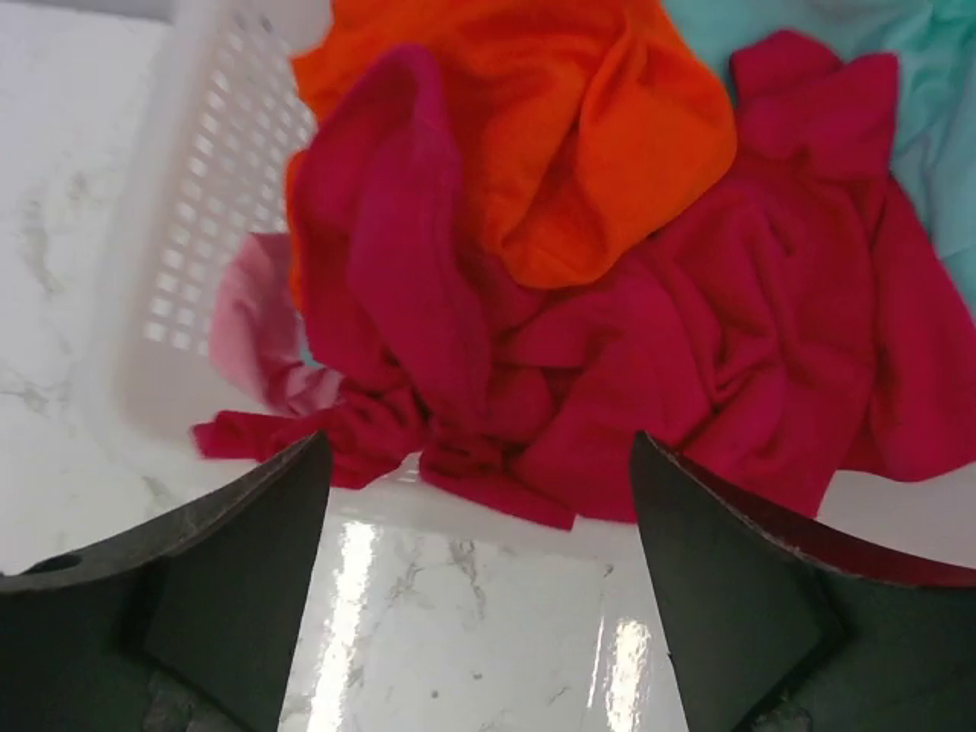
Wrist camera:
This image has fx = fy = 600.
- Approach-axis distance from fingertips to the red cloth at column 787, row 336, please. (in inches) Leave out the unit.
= 2.8
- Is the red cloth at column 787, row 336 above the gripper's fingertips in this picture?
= yes
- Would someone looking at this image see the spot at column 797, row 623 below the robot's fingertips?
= yes
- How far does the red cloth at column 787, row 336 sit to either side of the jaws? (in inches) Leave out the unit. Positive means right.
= +4.6
